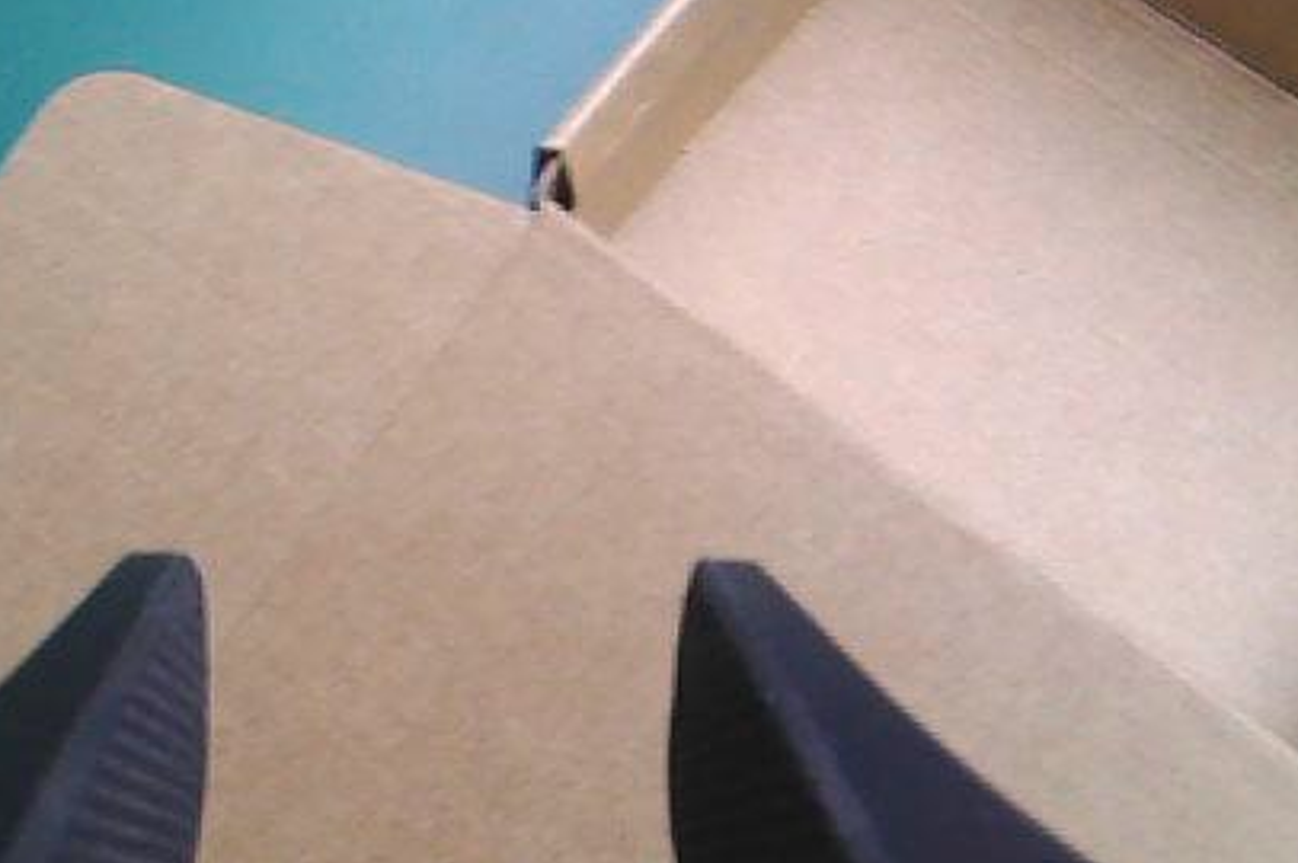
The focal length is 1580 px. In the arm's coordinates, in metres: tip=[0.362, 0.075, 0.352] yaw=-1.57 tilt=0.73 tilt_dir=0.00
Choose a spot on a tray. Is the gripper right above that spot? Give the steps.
Tray: at (1069, 202)
Going straight down, the gripper lands at: (412, 799)
Error right in the picture ≈ 0.172 m
Error up in the picture ≈ 0.156 m
Picture right, in the arm's axes = (cos(yaw), sin(yaw)) = (cos(-1.57), sin(-1.57)) = (0.001, -1.000)
Picture up, in the arm's axes = (-sin(yaw), cos(yaw)) = (1.000, 0.001)
Move = error right · picture right + error up · picture up = 0.172 · (0.001, -1.000) + 0.156 · (1.000, 0.001) = (0.156, -0.172) m
Goal = tip + move = (0.362, 0.075) + (0.156, -0.172) = (0.518, -0.097) m
Distance to move = √(0.156² + (-0.172)²) = 0.232 m
Lined up (within 0.02 m)? 0.232 ≥ 0.02, so no
